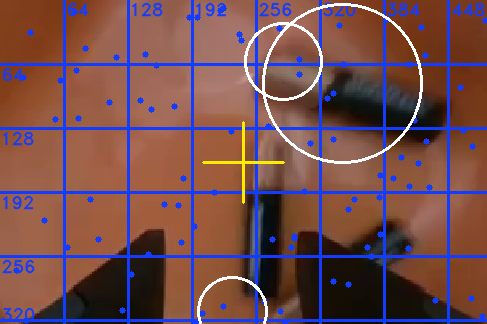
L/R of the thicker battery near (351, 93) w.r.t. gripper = right
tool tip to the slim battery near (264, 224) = 2.7 cm
